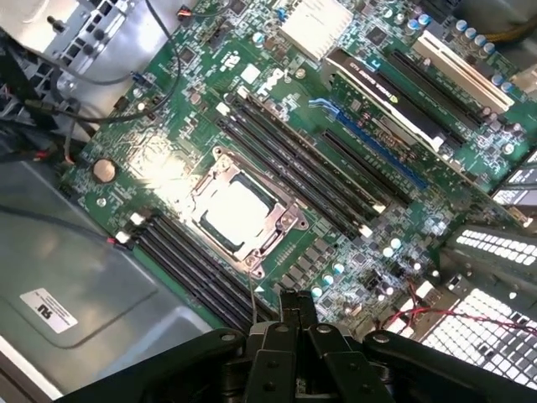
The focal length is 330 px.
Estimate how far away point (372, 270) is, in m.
0.272
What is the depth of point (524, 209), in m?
0.205
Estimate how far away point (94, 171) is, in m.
0.291
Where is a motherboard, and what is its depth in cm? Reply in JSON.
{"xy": [331, 136], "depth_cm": 26.4}
